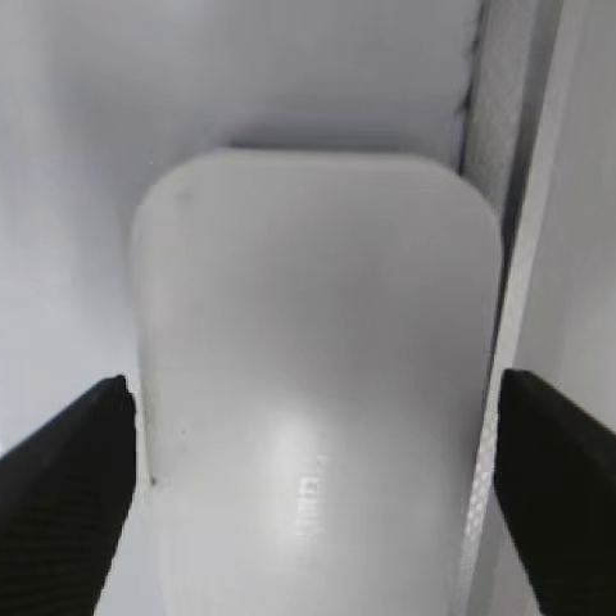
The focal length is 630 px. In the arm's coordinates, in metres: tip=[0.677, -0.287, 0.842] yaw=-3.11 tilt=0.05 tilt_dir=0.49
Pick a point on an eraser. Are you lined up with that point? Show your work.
Eraser: pixel (317, 297)
Going straight down, the gripper lands at: (313, 416)
Offset right in the image ≈ 0.001 m
Offset up in the image ≈ 0.025 m
Image right, in the arm's axes = (cos(yaw), sin(yaw)) = (cos(-3.11), sin(-3.11)) = (-1.000, -0.032)
Image up, in the arm's axes = (-sin(yaw), cos(yaw)) = (0.032, -1.000)
Move = offset right × image right + offset up × image up = 0.001 × (-1.000, -0.032) + 0.025 × (0.032, -1.000) = (0.000, -0.025) m
Goal = tip + move = (0.677, -0.287) + (0.000, -0.025) = (0.677, -0.312) m
Length of the move = √(0.000² + (-0.025)²) = 0.025 m
Lined up (within 0.02 m)? 0.025 ≥ 0.02, so no
